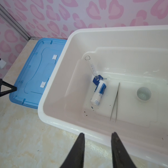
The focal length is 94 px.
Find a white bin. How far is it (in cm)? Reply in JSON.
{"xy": [152, 40], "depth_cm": 22.2}
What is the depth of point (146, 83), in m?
0.329
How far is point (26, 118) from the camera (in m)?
0.400
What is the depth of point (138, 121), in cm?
29.1
